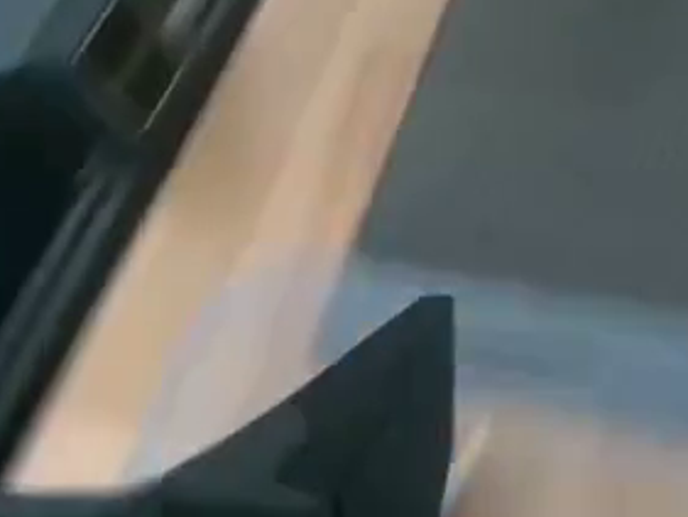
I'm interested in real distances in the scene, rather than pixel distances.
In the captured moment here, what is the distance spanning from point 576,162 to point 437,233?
0.06 meters

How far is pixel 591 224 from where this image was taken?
268 millimetres

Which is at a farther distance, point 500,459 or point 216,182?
point 216,182

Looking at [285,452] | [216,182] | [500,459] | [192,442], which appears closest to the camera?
[285,452]

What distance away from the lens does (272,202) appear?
314mm

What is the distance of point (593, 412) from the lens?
236mm

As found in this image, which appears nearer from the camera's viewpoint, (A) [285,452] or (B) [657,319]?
(A) [285,452]

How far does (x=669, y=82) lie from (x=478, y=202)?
89 mm

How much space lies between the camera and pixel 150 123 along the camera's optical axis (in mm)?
327

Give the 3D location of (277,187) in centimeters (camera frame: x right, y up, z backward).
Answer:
(-2.4, 2.8, -31.8)

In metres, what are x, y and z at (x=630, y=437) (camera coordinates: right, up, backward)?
(0.085, -0.054, -0.229)

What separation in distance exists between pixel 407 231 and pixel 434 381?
19.3 centimetres

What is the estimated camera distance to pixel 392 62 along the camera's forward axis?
33.3 centimetres

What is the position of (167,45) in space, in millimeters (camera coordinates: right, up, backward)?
(-69, 86, -338)

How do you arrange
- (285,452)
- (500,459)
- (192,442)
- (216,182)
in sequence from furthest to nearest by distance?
(216,182)
(192,442)
(500,459)
(285,452)

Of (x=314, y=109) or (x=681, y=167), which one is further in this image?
(x=314, y=109)

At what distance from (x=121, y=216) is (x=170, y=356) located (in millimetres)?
64

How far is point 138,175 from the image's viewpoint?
1.069 ft

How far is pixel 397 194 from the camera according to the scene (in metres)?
0.30

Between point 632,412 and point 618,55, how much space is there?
0.15 metres

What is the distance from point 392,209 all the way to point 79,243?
11.8 cm

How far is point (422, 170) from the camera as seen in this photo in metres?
0.30

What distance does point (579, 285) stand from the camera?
258mm
